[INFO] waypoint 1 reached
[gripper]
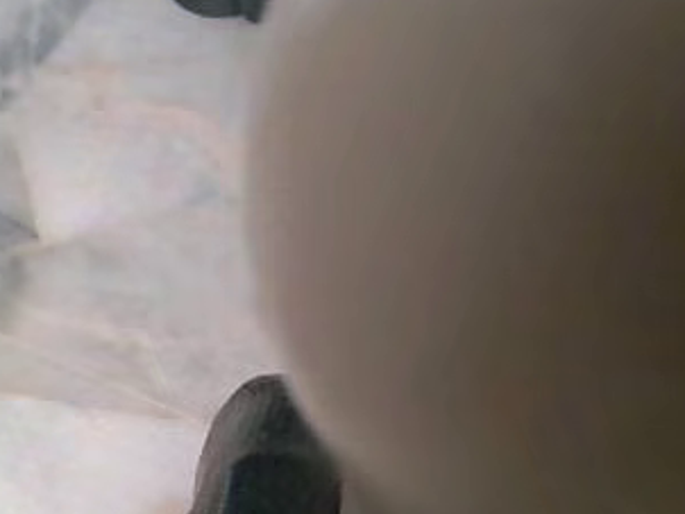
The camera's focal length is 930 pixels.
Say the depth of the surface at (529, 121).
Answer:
about 2.7 inches
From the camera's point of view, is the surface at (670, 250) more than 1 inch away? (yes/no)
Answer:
yes
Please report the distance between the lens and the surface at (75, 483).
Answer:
about 31.2 inches
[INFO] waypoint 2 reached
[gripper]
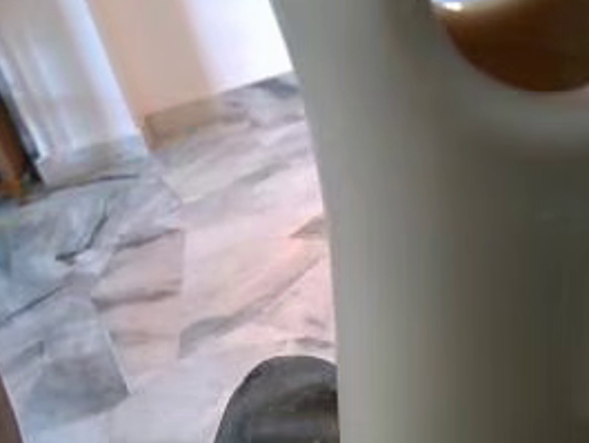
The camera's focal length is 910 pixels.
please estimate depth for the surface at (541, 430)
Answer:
about 2.3 inches
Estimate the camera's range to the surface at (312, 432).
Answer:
about 2.7 inches
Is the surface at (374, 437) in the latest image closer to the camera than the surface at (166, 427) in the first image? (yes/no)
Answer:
yes
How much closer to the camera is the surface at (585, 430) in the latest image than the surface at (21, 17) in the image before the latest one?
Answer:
37.6 inches
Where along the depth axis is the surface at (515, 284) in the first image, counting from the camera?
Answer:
about 2.8 inches
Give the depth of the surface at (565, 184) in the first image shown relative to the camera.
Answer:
about 2.7 inches
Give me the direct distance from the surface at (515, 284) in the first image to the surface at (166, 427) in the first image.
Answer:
about 31.1 inches
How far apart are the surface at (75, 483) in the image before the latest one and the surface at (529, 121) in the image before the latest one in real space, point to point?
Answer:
about 31.1 inches
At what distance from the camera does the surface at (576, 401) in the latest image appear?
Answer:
about 2.3 inches
